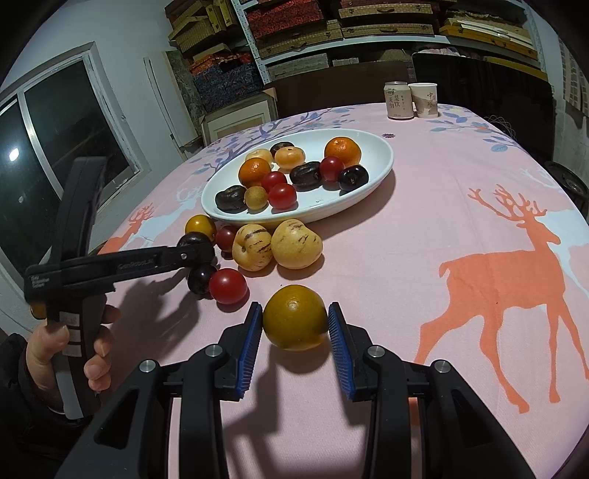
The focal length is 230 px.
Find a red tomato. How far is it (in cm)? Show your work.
Pixel: (228, 286)
Opposite edges: (217, 270), (238, 301)
Span in the image = sqrt((238 - 217)**2 + (301 - 270)**2) = 37 px
True span ~ 3.0 cm
Depth = focal length * true span / span in the image = 230 * 3.0 / 37 = 18.6 cm
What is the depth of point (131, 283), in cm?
24.8
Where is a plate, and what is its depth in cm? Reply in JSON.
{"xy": [313, 143], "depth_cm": 35.1}
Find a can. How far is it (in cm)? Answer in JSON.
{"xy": [397, 94], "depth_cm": 36.9}
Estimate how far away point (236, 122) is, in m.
1.33
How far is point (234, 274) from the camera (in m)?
0.18
